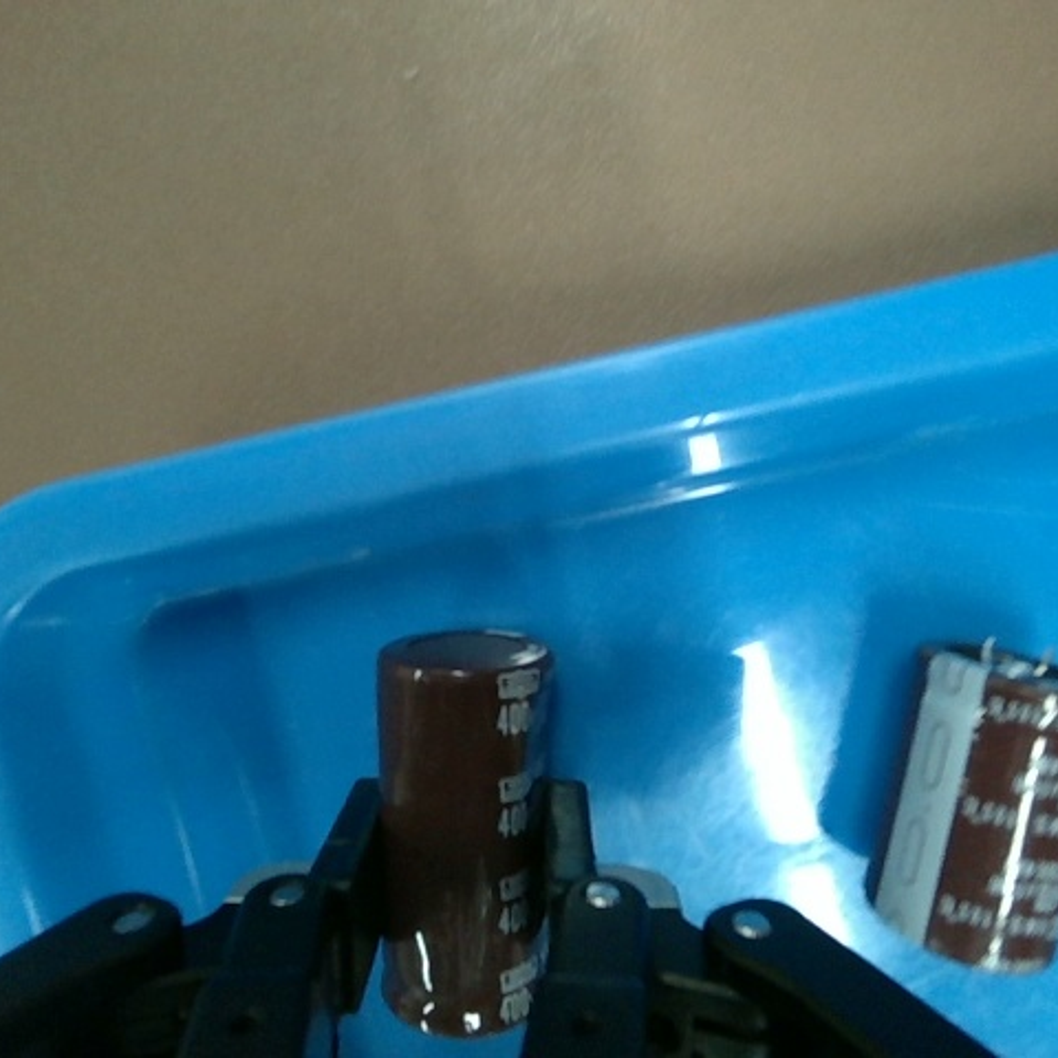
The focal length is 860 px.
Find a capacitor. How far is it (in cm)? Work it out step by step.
Pixel: (463, 827)
Edge pixels: (382, 834), (545, 834)
Apparent span = 545 - 382 = 163 px
Physical span ~ 2.7 cm
Distance from the camera = focal length * physical span / apparent span = 860 * 2.7 / 163 = 14.2 cm
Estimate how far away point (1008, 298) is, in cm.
11.7
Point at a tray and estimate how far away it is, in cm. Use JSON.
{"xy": [73, 640], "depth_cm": 14.3}
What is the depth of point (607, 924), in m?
0.11
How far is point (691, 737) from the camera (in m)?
0.16
